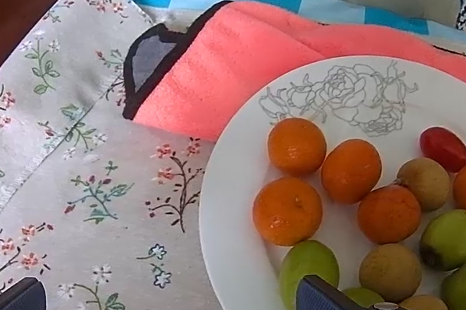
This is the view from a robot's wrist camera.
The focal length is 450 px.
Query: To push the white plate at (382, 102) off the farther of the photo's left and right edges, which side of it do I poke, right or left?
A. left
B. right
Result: B. right
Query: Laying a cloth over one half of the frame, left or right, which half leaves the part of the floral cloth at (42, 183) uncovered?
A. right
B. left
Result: A. right
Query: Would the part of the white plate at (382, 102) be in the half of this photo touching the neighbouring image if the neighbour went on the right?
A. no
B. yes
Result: B. yes
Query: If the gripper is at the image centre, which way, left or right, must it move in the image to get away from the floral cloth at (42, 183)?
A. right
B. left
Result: A. right
